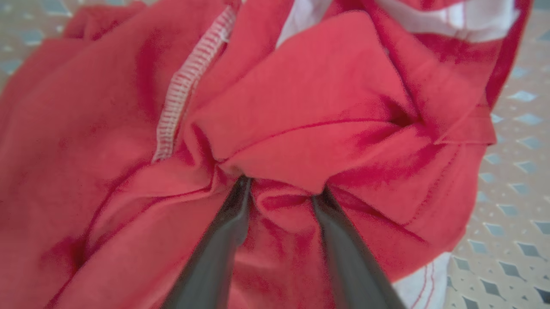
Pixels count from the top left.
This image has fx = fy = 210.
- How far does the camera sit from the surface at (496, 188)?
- 9.9 centimetres
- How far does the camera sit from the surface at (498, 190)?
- 9.9 centimetres
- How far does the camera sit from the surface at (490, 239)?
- 10.0 centimetres
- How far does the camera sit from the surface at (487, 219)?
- 10.2 centimetres
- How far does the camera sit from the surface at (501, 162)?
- 9.6 centimetres
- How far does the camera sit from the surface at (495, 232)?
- 9.8 centimetres
